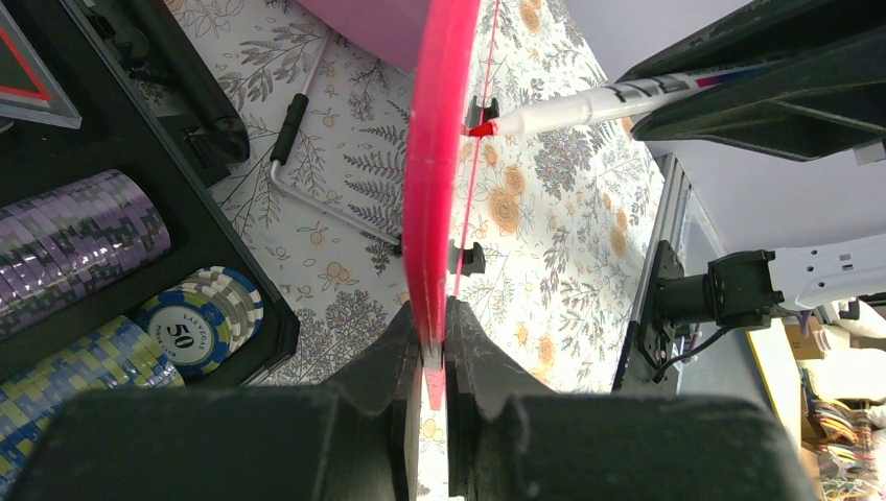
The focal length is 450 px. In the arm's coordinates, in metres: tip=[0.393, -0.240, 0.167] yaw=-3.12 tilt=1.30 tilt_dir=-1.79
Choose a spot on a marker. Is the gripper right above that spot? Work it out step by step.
Marker: at (623, 99)
Going straight down, the gripper lands at: (269, 354)
Gap right in the image ≈ 0.014 m
Gap up in the image ≈ 0.054 m
Image right, in the arm's axes = (cos(yaw), sin(yaw)) = (cos(-3.12), sin(-3.12)) = (-1.000, -0.022)
Image up, in the arm's axes = (-sin(yaw), cos(yaw)) = (0.022, -1.000)
Move = gap right × image right + gap up × image up = 0.014 × (-1.000, -0.022) + 0.054 × (0.022, -1.000) = (-0.013, -0.054) m
Target = tip + move = (0.393, -0.240) + (-0.013, -0.054) = (0.380, -0.294) m
Length of the move = √((-0.013)² + (-0.054)²) = 0.056 m
Lined up (within 0.02 m)? 0.056 ≥ 0.02, so no
